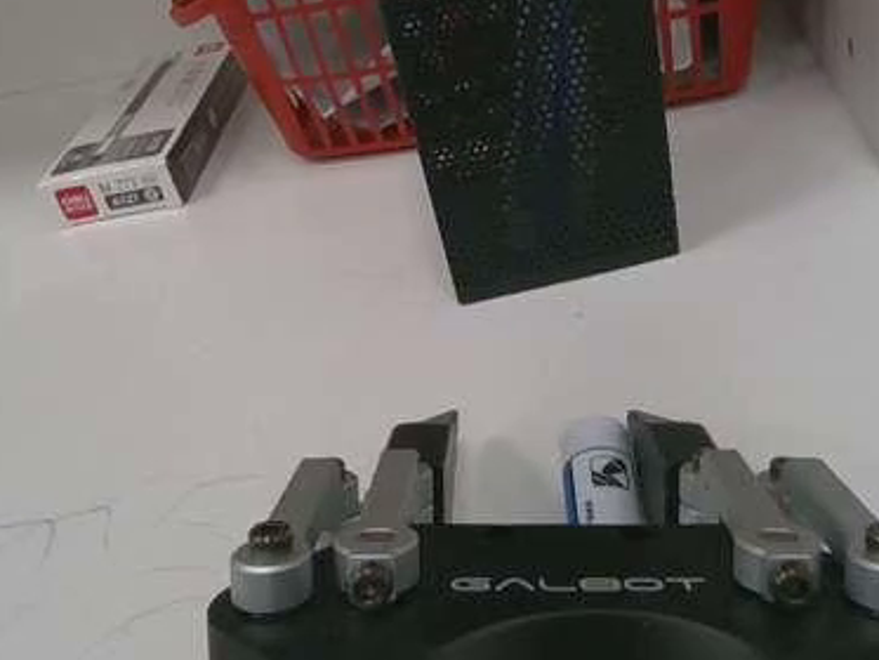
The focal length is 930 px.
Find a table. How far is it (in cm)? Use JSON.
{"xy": [41, 416], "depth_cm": 28.4}
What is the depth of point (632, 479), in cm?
20.1
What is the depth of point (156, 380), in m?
0.288
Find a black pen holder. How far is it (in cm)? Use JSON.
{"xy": [536, 97], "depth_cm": 25.7}
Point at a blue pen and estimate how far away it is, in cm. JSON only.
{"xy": [595, 472], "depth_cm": 20.4}
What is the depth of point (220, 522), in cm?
23.3
